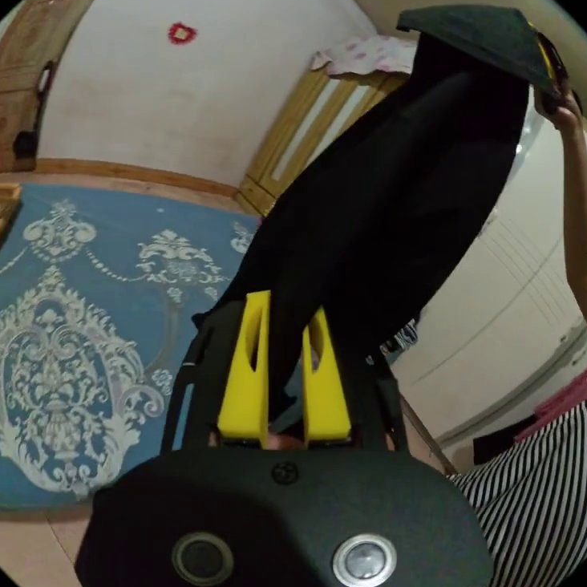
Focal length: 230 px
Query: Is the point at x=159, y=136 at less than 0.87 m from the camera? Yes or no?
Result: No
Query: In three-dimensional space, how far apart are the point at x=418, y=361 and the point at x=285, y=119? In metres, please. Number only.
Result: 3.2
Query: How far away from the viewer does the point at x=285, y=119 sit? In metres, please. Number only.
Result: 2.5
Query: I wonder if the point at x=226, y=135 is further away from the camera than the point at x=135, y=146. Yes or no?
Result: Yes
